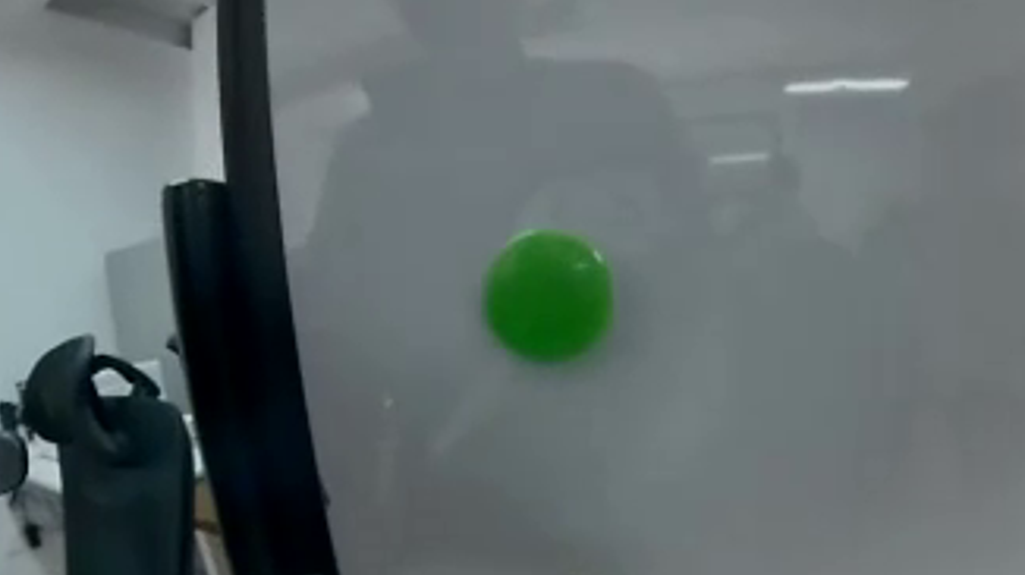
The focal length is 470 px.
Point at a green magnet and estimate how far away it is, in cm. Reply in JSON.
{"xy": [551, 303], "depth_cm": 10.1}
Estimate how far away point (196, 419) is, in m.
0.142
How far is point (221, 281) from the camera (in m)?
0.136
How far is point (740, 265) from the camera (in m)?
0.093
